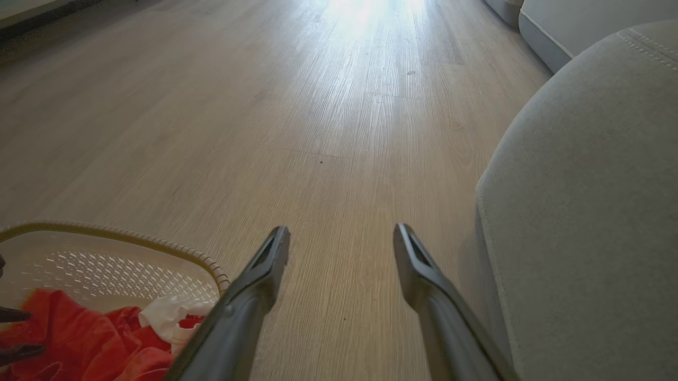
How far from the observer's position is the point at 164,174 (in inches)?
21.30

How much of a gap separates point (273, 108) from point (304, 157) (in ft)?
0.735

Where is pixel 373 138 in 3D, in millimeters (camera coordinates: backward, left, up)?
(-639, -85, 126)

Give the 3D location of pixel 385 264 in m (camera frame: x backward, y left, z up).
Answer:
(-0.419, -0.075, -0.119)

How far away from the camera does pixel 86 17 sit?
1251 millimetres

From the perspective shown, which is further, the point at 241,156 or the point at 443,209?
the point at 241,156

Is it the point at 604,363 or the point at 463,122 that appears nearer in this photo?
the point at 604,363

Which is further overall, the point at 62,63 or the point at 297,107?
the point at 62,63

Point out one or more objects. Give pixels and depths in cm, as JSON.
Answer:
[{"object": "plain grey seat", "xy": [582, 212], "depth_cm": 18.7}]

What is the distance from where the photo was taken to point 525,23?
3.540 ft

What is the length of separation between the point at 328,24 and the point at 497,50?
735 mm

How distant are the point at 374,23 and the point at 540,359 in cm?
139.6

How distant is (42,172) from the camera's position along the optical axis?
0.536m

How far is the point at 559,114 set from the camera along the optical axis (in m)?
0.232

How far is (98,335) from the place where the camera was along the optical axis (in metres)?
0.279

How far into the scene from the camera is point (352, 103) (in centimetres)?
74.3

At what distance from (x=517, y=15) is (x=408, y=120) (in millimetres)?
1054

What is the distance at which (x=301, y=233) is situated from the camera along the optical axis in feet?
1.490
